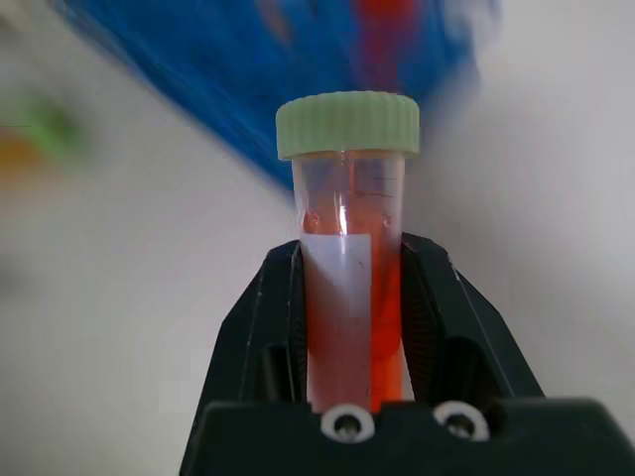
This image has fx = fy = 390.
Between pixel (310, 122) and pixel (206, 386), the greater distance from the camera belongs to pixel (310, 122).
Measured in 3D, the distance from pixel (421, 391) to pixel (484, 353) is 1.9 cm.
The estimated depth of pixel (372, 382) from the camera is 8.8 cm.
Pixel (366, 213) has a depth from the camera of 8.3 cm.
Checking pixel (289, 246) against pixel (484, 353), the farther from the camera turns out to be pixel (289, 246).
